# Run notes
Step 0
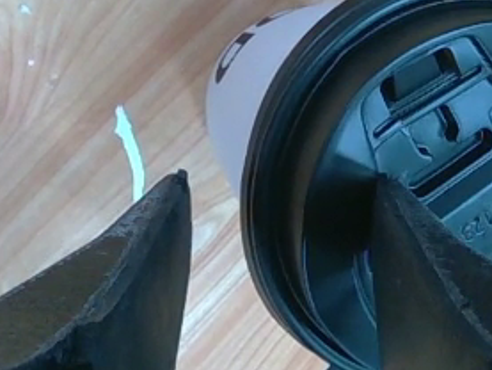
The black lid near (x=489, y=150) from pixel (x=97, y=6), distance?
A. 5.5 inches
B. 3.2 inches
A
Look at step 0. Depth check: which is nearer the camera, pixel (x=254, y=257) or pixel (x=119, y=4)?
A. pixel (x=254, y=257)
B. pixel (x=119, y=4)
A
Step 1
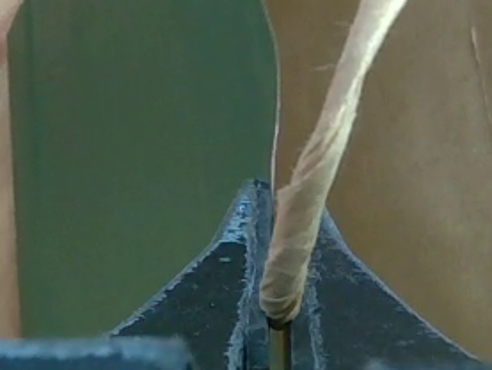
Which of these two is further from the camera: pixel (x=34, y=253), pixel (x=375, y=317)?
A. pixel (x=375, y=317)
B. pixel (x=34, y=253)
B
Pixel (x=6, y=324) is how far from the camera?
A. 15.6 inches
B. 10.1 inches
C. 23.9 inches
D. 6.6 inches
A
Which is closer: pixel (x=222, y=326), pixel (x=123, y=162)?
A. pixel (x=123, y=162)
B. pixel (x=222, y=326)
B
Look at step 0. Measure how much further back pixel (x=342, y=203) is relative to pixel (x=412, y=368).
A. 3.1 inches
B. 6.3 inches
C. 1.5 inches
C
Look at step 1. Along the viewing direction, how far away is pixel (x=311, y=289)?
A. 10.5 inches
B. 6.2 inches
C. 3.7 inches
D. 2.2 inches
C
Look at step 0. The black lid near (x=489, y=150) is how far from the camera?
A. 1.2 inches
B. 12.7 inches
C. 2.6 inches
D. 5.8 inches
D
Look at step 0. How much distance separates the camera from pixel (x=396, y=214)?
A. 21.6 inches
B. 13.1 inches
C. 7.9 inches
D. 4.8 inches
D
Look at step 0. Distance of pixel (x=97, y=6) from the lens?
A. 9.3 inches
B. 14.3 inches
A
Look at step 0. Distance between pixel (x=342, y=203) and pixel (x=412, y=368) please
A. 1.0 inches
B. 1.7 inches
B
